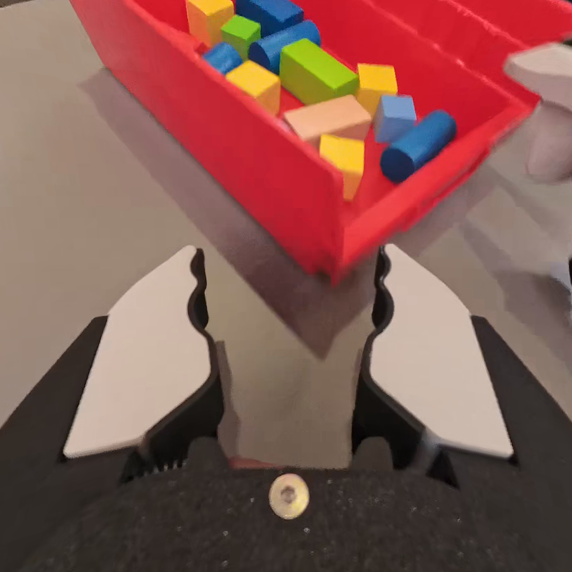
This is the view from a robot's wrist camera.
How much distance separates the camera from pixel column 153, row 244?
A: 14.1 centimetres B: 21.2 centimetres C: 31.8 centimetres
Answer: B
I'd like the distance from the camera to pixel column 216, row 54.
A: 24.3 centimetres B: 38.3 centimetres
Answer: A
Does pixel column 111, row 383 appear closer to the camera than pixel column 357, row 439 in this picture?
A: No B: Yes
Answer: B
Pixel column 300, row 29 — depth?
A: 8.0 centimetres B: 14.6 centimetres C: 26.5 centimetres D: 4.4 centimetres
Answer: C
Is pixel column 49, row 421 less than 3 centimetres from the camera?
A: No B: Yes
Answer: A
